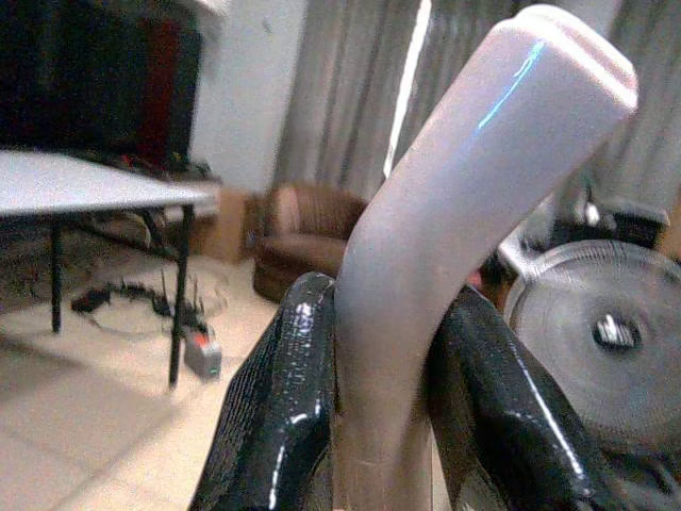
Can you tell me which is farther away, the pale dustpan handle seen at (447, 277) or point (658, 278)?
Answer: point (658, 278)
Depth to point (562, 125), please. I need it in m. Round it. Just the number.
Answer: 0.07
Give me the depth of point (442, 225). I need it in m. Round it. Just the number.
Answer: 0.07
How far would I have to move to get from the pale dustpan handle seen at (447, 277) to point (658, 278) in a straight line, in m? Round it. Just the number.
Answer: 1.06
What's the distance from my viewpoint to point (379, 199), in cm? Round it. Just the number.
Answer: 8
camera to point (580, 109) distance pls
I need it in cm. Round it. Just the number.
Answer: 6
